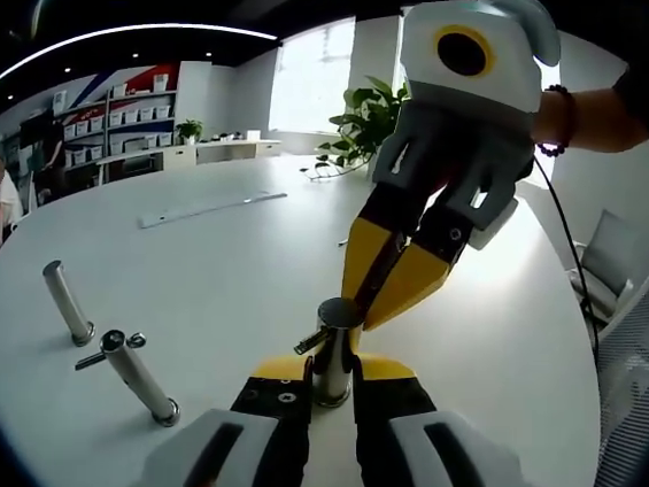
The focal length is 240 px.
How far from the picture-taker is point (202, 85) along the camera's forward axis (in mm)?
3989

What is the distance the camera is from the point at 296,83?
3.318 meters

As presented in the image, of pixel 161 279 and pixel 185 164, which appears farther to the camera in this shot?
pixel 185 164

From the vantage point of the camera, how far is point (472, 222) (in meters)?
0.095

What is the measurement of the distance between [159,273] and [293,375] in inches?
7.70

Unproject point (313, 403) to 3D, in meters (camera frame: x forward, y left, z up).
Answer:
(0.115, 0.007, -0.090)

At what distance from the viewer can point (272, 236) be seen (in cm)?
30.7

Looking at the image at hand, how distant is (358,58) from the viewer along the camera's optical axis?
7.648ft

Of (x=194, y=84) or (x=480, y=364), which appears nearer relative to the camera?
(x=480, y=364)

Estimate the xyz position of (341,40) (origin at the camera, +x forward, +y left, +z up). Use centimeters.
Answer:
(252.3, -23.1, 284.6)

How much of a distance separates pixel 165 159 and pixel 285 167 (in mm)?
2217

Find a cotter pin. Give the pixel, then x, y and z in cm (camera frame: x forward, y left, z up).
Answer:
[140, 379], at (6.9, 7.8, -5.7)

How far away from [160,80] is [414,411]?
5.706 m

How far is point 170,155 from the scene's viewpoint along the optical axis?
2.208 m

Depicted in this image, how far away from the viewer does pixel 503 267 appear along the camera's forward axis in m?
0.290

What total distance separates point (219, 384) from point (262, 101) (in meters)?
4.824

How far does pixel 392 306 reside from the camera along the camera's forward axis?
99mm

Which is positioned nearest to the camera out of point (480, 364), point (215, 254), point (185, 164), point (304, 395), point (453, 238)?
point (304, 395)
